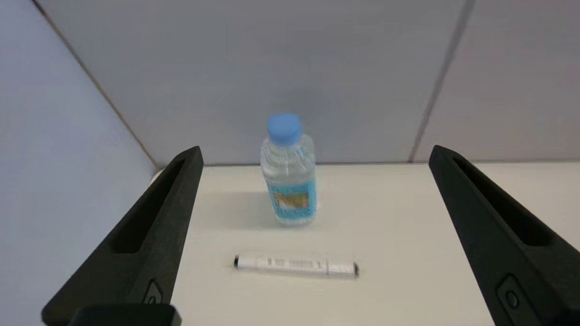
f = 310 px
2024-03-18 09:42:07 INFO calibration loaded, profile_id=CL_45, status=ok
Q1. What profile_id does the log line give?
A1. The log line gives the profile_id as CL_45.

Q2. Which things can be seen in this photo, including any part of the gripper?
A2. There is a clear bottle with a blue cap, a white pen with dark ends, a white table, grey panels behind it and two black gripper fingers.

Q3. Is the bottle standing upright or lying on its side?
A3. The bottle is standing upright.

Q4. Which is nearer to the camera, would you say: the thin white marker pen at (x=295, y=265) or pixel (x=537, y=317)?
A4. pixel (x=537, y=317)

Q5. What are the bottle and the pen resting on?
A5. They are both resting on a white tabletop.

